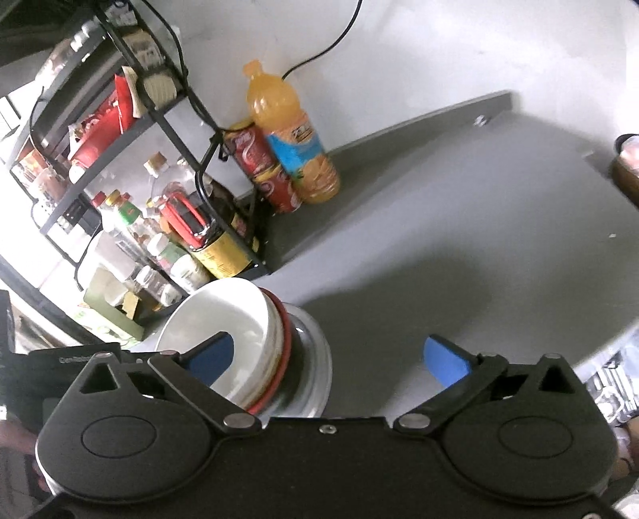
<question>which one closer to camera, the orange drink bottle at pixel (291, 136) or pixel (414, 259)?</question>
<answer>pixel (414, 259)</answer>
<question>How far away does pixel (176, 201) sit from the point where this was shot? (Unit: m)</question>
<answer>about 0.393 meters</answer>
<question>How far into the scene is pixel (462, 52), counting from the camera? (Unit: m)</question>
<answer>about 0.428 meters</answer>
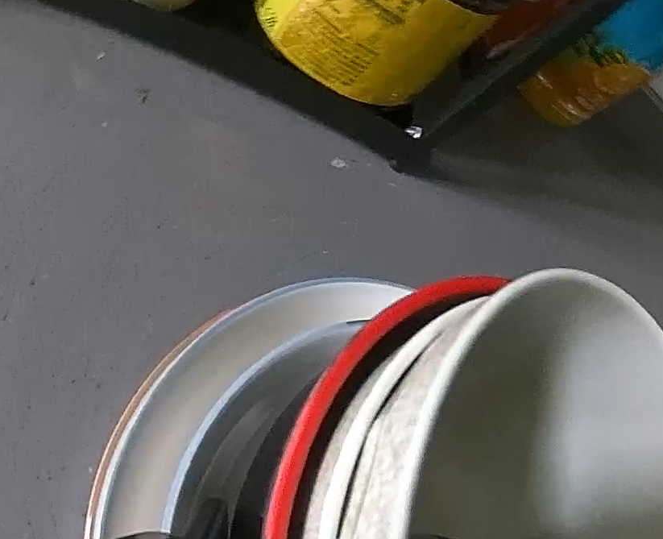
<question>which one closer to camera, the pale plate at pixel (166, 443) or the speckled grey-white bowl at pixel (375, 499)?</question>
<answer>the speckled grey-white bowl</answer>
<question>How far away does pixel (636, 467) sit from the point where this was shot? (Unit: m)</question>
<answer>about 0.173 meters</answer>
<question>How far into the scene is pixel (622, 330), counting from the camera? (Unit: m)</question>
<answer>about 0.160 meters</answer>
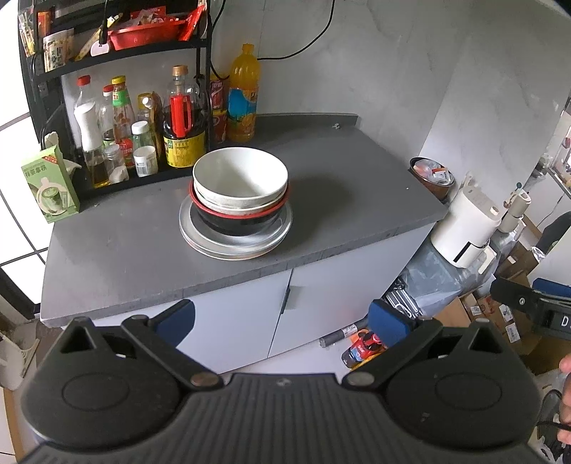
<question>which one closer to camera, pixel (309, 369) or the grey counter at pixel (136, 250)?</question>
<answer>the grey counter at pixel (136, 250)</answer>
<question>How far away does the white bowl at pixel (239, 178) sit from the point where this was shot? (Unit: m)</question>
<answer>about 0.481 meters</answer>
<question>How far into the scene is pixel (228, 138), counting from the camera? (Unit: m)</question>
<answer>about 0.732 meters</answer>
